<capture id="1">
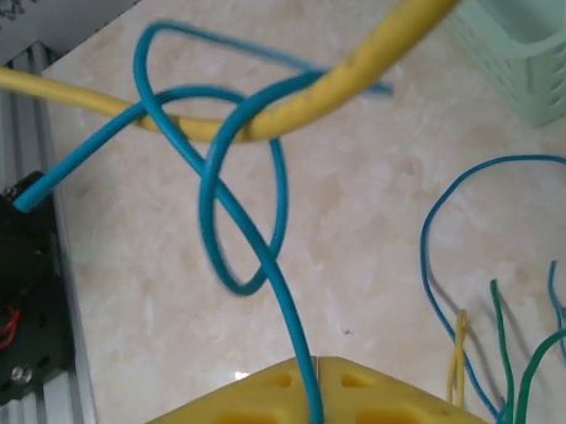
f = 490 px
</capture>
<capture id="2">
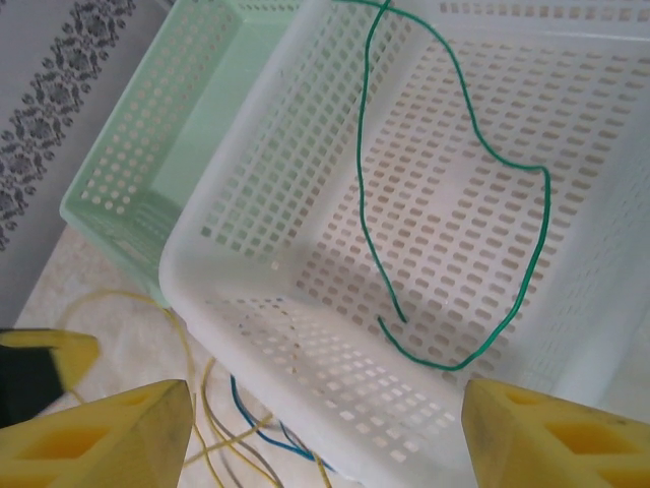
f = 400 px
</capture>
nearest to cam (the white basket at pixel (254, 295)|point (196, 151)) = white basket at pixel (254, 295)
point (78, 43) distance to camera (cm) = 59.3
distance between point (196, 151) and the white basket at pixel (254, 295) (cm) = 25.1
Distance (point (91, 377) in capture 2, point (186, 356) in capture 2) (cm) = 15.3
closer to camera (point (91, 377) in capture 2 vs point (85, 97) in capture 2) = point (91, 377) in capture 2
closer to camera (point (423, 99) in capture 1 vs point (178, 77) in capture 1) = point (423, 99) in capture 1
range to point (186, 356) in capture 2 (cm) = 39.1
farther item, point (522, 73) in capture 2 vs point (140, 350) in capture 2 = point (140, 350) in capture 2
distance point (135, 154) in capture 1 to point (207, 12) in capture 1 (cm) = 16.0
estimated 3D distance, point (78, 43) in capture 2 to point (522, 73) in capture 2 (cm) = 62.1
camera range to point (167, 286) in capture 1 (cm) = 35.0
